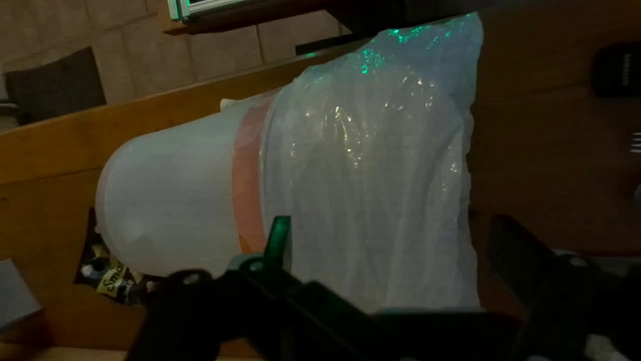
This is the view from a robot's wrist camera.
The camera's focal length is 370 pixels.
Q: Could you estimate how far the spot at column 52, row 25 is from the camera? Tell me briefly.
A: Somewhere near 1.684m.
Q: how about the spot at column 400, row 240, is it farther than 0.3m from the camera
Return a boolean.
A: False
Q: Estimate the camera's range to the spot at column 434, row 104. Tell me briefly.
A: The camera is 0.210m from the spot at column 434, row 104.
